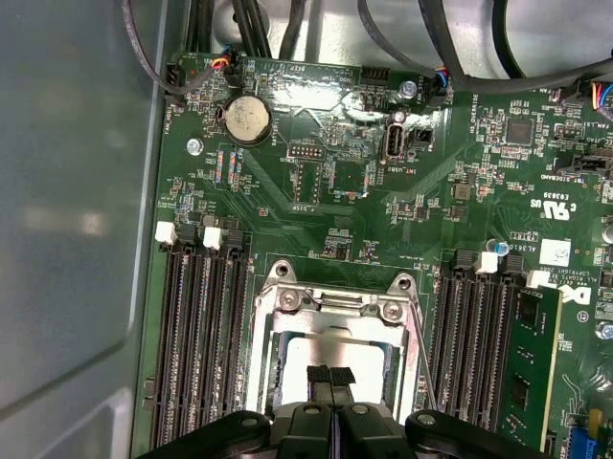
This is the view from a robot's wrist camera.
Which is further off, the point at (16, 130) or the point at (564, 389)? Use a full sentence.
Of the two, the point at (16, 130) and the point at (564, 389), the farther is the point at (564, 389).

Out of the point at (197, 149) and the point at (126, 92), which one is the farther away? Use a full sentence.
In terms of distance to the camera, between the point at (197, 149) and the point at (126, 92) the larger belongs to the point at (197, 149).

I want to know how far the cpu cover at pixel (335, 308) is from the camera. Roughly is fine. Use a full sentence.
The camera is separated from the cpu cover at pixel (335, 308) by 17cm.

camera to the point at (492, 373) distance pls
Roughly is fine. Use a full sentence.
From the lens, the point at (492, 373) is about 17cm away.

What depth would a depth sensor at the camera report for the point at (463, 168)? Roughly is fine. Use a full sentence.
The distance from the camera to the point at (463, 168) is 17cm.

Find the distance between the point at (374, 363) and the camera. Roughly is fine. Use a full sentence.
Looking through the camera, the point at (374, 363) is about 17cm away.

